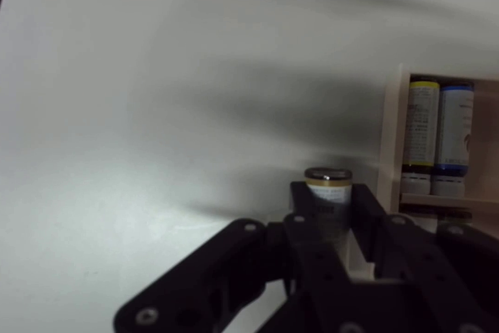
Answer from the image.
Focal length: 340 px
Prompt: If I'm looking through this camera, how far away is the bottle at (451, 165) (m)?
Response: 0.223

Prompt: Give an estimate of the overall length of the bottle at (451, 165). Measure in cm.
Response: 7.5

